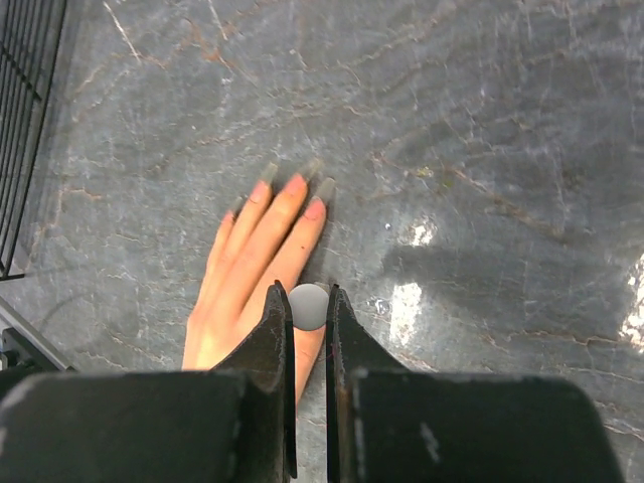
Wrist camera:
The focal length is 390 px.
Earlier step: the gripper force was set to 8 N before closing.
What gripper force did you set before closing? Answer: The gripper force was set to 8 N.
Identify the one closer to the camera: the surface at 437,309 or the grey round brush cap near 309,308. Return JSON. Answer: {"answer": "grey round brush cap near 309,308"}
closer one? the surface at 484,449 / the surface at 318,296
Return JSON. Answer: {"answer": "surface at 484,449"}
How do the surface at 82,286 and the surface at 207,117 compare, which is closer to the camera? Return JSON. Answer: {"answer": "surface at 207,117"}
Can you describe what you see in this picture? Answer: Your black gripper holds a small round grey-white object above a dark, marble-patterned surface, with a hand with long nails resting below and a black wire mesh item at the upper left.
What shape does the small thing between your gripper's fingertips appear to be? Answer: It looks round.
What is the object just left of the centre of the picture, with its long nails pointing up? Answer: A hand
